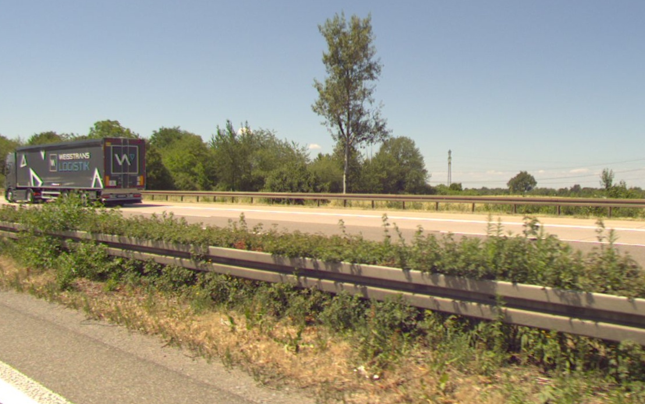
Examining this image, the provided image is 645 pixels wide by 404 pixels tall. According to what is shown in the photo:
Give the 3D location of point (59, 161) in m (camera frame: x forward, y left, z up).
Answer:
(39.12, 16.78, 2.56)

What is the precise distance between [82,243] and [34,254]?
1854 millimetres

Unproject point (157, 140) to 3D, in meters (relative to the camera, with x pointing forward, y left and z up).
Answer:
(34.76, 9.51, 3.51)

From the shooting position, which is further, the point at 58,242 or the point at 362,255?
the point at 362,255

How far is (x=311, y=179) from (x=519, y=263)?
27.6m

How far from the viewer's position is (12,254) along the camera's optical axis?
10676 mm

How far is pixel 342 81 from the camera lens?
33.0m

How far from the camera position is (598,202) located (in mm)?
21031

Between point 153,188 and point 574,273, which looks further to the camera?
point 153,188

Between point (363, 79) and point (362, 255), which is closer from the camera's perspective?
point (362, 255)

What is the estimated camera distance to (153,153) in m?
34.6

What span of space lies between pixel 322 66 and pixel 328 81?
1872 mm

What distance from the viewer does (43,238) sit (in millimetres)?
9814

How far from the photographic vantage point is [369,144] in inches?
1486

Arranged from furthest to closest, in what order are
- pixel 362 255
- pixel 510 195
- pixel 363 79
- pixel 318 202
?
1. pixel 363 79
2. pixel 318 202
3. pixel 510 195
4. pixel 362 255

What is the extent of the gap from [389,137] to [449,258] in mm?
26045

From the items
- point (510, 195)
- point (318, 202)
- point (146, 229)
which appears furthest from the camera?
point (318, 202)

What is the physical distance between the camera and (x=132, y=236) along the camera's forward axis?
26.8 ft

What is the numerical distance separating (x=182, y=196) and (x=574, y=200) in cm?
2798

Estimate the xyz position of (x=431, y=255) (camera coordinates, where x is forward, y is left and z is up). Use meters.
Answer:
(12.25, -2.32, -1.10)

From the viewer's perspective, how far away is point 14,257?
11222 mm

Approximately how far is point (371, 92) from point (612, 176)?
1682 cm

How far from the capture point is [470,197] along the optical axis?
25.1 meters
